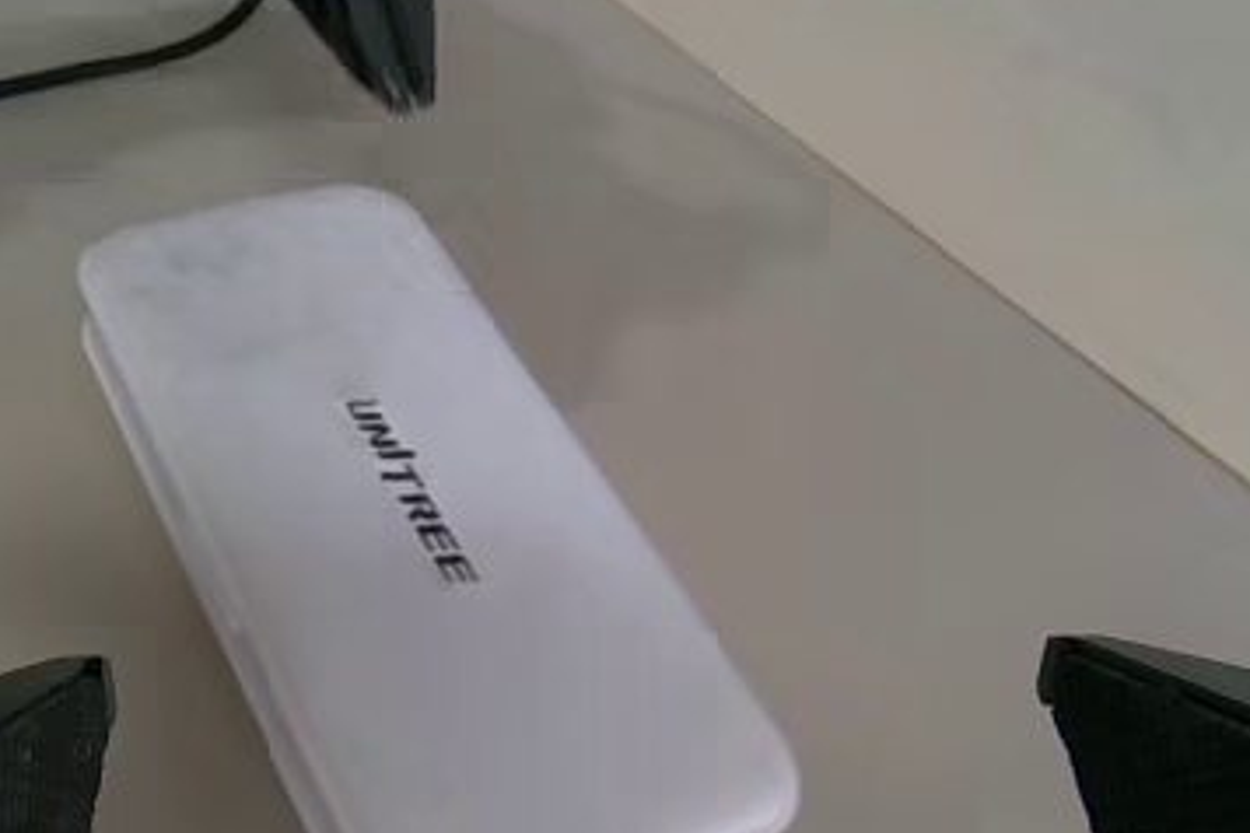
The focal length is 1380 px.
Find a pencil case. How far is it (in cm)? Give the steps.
Position in the image: (435, 596)
Endpoints: (227, 655), (605, 479)
Size in the image = sqrt((605 - 227)^2 + (655 - 479)^2) = 417 px
Physical size ≈ 8.5 cm
Distance = focal length * physical size / size in the image = 1380 * 8.5 / 417 = 28.1 cm
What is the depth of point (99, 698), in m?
0.10
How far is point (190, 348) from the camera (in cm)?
30.3
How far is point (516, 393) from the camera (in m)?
0.30
